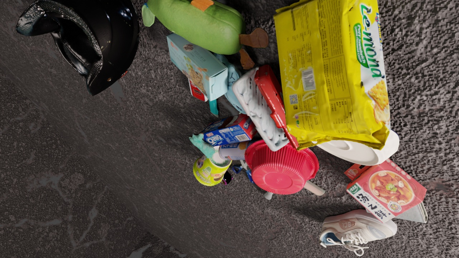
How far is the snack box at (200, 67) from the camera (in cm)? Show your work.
Opposite edges: (168, 34), (226, 92)
Real span ≈ 18.3 cm
Span in pixels = sqrt((226 - 168)^2 + (92 - 34)^2) = 82 px
Focal length ≈ 330 px
Distance from the camera = focal length * real span / span in pixels = 330 * 18.3 / 82 = 73.6 cm
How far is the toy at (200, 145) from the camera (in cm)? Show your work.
Opposite edges: (193, 134), (211, 157)
Real span ≈ 8.7 cm
Span in pixels = sqrt((211 - 193)^2 + (157 - 134)^2) = 29 px
Distance from the camera = focal length * real span / span in pixels = 330 * 8.7 / 29 = 99.0 cm
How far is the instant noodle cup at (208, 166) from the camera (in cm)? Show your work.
Opposite edges: (203, 185), (231, 160)
Real span ≈ 12.2 cm
Span in pixels = sqrt((231 - 203)^2 + (185 - 160)^2) = 38 px
Distance from the camera = focal length * real span / span in pixels = 330 * 12.2 / 38 = 105.9 cm
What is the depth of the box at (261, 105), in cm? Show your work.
Opposite edges: (244, 74), (277, 150)
Real span ≈ 18.1 cm
Span in pixels = sqrt((277 - 244)^2 + (150 - 74)^2) = 83 px
Distance from the camera = focal length * real span / span in pixels = 330 * 18.1 / 83 = 72.0 cm
